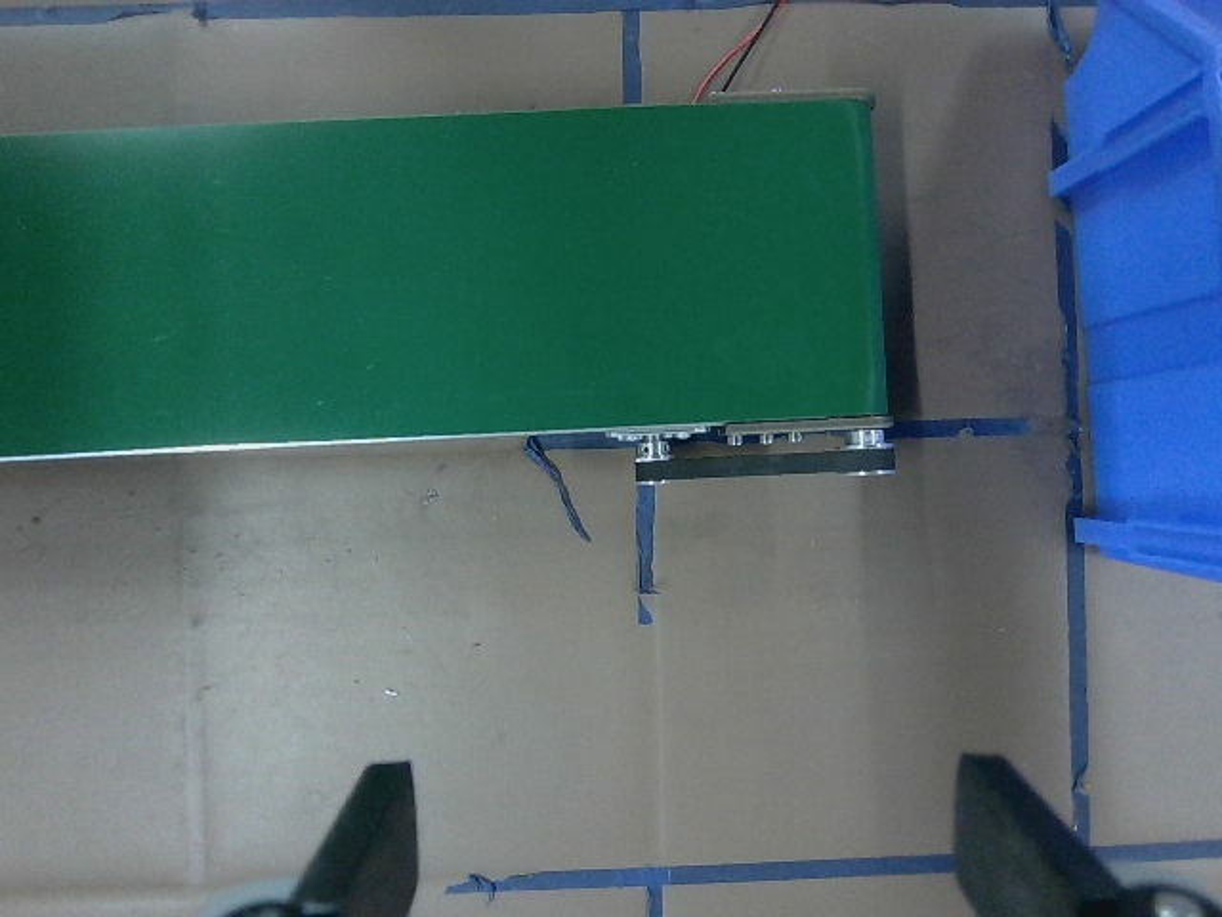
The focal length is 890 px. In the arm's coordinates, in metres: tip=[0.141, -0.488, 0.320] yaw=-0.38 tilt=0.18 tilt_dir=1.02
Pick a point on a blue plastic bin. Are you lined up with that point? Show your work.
Blue plastic bin: at (1138, 180)
Where the gripper would land: (622, 606)
Offset right in the picture ≈ 0.247 m
Offset up in the picture ≈ 0.203 m
Picture right, in the arm's axes = (cos(yaw), sin(yaw)) = (cos(-0.38), sin(-0.38)) = (0.929, -0.371)
Picture up, in the arm's axes = (-sin(yaw), cos(yaw)) = (0.371, 0.929)
Move = offset right × picture right + offset up × picture up = 0.247 × (0.929, -0.371) + 0.203 × (0.371, 0.929) = (0.305, 0.097) m
Target = tip + move = (0.141, -0.488) + (0.305, 0.097) = (0.446, -0.391) m
Distance to move = √(0.305² + 0.097²) = 0.320 m
Lined up (within 0.02 m)? 0.320 ≥ 0.02, so no
